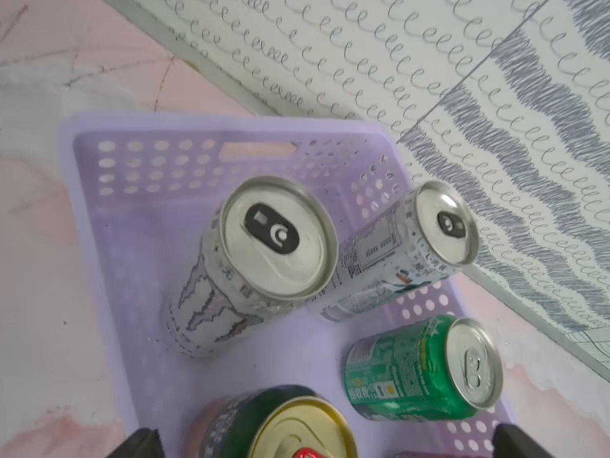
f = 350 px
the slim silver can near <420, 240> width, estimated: 5 cm
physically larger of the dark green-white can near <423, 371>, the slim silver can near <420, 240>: The slim silver can
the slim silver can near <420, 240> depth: 20 cm
